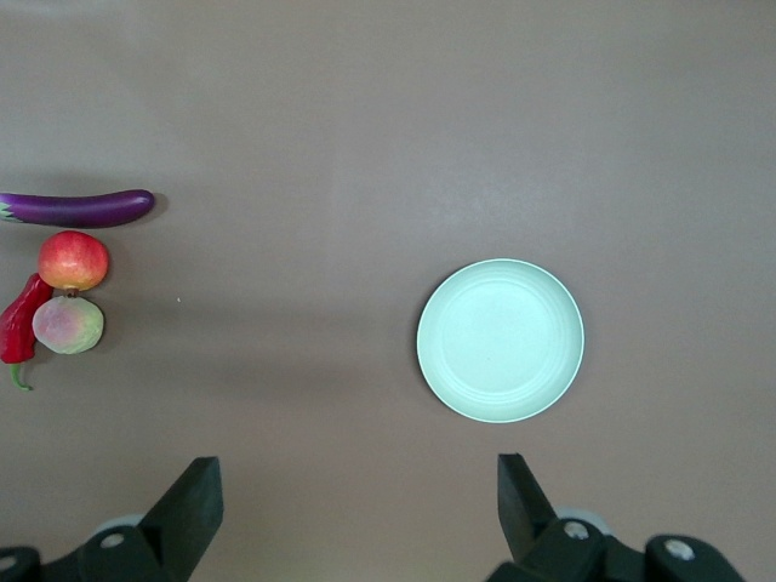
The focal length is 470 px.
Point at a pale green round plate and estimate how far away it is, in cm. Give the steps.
Location: (500, 330)
Edge pixels: (417, 340), (583, 340)
Apparent size = 583 - 417 = 166 px
Real size ~ 22.4 cm
Distance from the camera = focal length * real size / apparent size = 470 * 22.4 / 166 = 63.4 cm
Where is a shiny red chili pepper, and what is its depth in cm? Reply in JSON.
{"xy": [17, 338], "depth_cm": 61.6}
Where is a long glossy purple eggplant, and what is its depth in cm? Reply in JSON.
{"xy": [114, 209], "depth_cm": 61.7}
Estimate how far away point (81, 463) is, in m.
0.68
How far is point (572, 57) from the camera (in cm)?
61.5
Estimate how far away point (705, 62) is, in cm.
61.2
